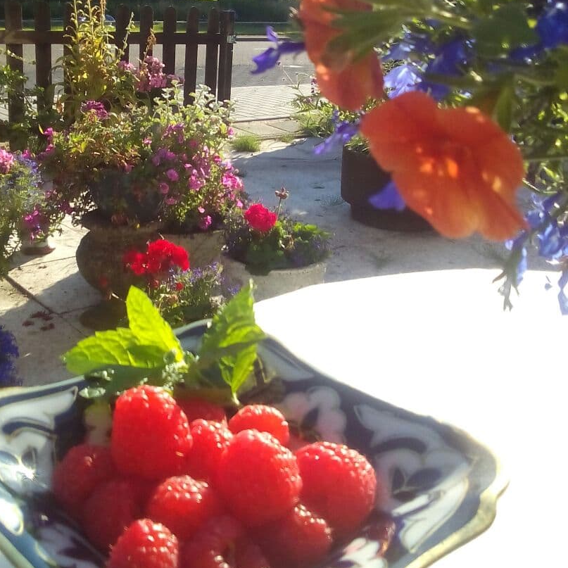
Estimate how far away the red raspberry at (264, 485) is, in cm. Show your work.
Edges: (255, 430), (255, 528)
Actual size: about 2.5 cm
Apparent size = 528 - 430 = 98 px
Focal length: about 790 px
Distance from the camera = focal length * actual size / apparent size = 790 * 2.5 / 98 = 20.2 cm
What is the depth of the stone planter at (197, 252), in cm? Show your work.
Edges: (164, 236), (223, 233)
Actual size: about 21.4 cm
Apparent size = sqrt((223 - 164)^2 + (236 - 233)^2) = 59 px
Distance from the camera = focal length * actual size / apparent size = 790 * 21.4 / 59 = 286.5 cm
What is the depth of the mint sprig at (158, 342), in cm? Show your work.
Edges: (63, 358), (257, 358)
Actual size: about 6.0 cm
Apparent size = 257 - 63 = 194 px
Distance from the camera = focal length * actual size / apparent size = 790 * 6.0 / 194 = 24.4 cm
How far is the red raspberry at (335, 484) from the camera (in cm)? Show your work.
Edges: (336, 444), (336, 538)
Actual size: about 2.5 cm
Apparent size = 538 - 444 = 94 px
Distance from the camera = focal length * actual size / apparent size = 790 * 2.5 / 94 = 21.0 cm
